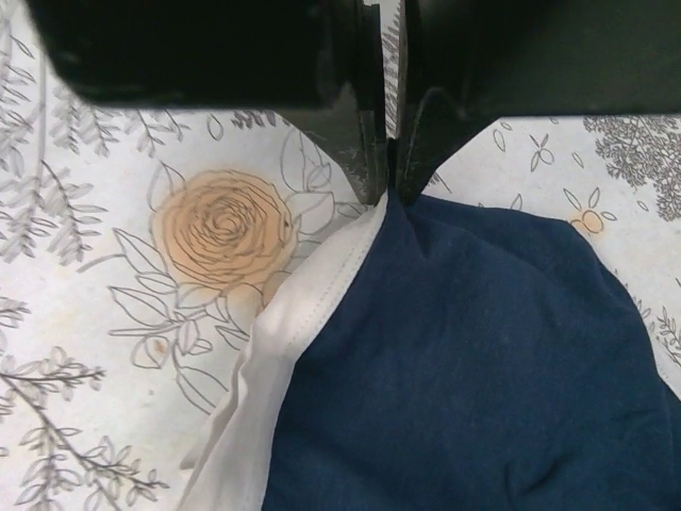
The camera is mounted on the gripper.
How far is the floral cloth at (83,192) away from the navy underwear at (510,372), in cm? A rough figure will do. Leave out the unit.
14
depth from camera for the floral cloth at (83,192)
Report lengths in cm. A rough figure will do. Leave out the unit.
14
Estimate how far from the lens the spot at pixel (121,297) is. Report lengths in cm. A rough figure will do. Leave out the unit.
13
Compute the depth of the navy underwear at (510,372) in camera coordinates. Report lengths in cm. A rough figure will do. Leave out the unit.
14
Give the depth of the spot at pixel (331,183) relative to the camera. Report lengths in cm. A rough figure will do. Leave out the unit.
15
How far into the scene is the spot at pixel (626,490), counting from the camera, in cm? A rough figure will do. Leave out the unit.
13
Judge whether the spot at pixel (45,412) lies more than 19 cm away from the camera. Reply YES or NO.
NO
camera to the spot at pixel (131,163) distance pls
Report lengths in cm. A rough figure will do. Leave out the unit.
14
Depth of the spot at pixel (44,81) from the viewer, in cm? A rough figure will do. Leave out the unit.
15
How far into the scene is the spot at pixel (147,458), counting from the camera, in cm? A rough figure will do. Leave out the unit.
12
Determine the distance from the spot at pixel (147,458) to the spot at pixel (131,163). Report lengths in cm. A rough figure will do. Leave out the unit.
8
